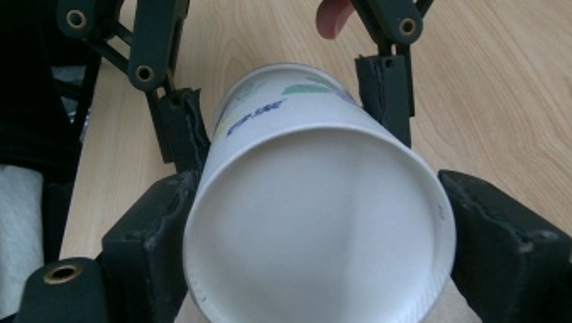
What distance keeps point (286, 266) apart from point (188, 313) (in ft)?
0.47

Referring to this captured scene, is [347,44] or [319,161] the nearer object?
[319,161]

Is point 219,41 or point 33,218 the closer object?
point 33,218

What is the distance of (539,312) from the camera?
0.223ft

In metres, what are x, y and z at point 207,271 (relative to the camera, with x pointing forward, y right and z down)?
(0.074, -0.016, 0.022)

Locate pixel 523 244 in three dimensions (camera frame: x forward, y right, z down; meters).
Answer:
(0.065, 0.043, 0.015)

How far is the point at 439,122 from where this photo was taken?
24.5cm

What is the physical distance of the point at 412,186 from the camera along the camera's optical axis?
2.81 inches

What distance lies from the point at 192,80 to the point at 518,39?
0.26m

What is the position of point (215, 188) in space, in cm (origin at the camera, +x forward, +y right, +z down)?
(7.1, -1.3, 0.5)

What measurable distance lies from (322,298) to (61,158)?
35.6 cm

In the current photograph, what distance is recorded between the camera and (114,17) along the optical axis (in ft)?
0.37

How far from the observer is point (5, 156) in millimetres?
308

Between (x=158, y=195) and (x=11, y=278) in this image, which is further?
(x=11, y=278)

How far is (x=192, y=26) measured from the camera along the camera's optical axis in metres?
0.36

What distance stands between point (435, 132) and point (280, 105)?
18.6 centimetres

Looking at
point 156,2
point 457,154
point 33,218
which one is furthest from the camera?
point 33,218

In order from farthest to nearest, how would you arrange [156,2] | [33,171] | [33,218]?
[33,171] > [33,218] > [156,2]

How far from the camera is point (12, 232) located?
255 millimetres

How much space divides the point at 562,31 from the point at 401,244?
0.30 metres

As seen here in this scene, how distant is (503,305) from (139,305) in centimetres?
7.0

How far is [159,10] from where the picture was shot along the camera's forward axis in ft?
0.35

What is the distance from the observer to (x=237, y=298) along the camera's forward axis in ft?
0.25
